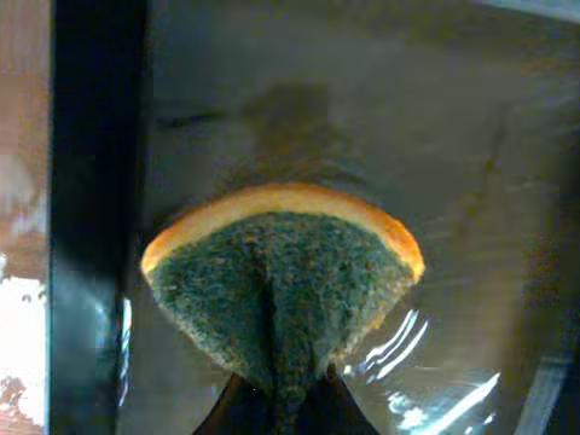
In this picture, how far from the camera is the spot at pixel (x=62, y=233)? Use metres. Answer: 0.104m.
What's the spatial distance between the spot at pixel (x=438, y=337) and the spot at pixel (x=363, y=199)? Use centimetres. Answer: 6.4cm.
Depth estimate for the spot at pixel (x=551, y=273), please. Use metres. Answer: 0.147m.
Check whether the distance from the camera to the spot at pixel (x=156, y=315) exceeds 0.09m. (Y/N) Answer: Y.
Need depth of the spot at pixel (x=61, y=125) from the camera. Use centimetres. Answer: 9.6cm.
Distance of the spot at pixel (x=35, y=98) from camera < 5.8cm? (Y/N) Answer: N.
